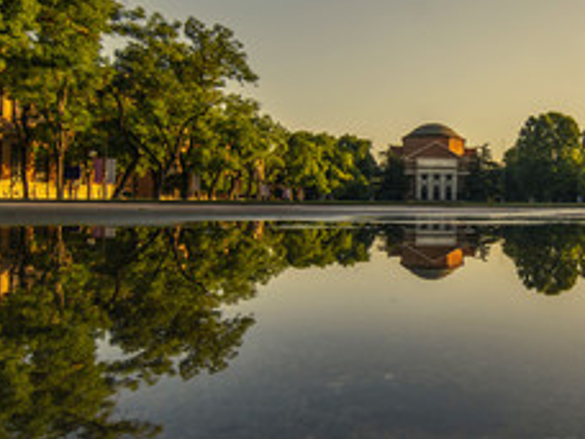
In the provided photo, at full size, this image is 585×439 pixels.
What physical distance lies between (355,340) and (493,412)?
105 cm

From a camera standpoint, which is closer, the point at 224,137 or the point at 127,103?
the point at 127,103

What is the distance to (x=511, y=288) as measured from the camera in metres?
4.20

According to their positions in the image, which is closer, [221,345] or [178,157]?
[221,345]

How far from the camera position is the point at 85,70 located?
24182mm

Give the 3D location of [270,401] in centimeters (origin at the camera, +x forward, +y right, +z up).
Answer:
(201, -3, -52)

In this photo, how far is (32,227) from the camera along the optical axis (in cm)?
1086

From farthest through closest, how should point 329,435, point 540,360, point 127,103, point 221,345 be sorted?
point 127,103, point 221,345, point 540,360, point 329,435

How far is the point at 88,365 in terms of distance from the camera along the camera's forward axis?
2.49 metres

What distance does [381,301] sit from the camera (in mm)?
3822

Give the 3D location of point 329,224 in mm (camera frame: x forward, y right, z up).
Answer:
(12550, 890, -57)

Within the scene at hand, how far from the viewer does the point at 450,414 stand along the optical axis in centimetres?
185

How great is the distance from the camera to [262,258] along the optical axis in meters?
6.36

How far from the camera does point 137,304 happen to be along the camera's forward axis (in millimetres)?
3760

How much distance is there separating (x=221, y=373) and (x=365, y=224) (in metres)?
10.4

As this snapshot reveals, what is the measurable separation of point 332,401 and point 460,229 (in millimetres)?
9371

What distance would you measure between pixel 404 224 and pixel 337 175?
50.4m

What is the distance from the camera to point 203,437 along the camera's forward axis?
1.72 meters

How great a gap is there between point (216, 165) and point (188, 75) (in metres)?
11.0

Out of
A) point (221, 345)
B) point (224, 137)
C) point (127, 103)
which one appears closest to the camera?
point (221, 345)

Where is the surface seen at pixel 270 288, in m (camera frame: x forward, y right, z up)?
(4.45, -0.07, -0.44)

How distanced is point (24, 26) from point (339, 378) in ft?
68.5
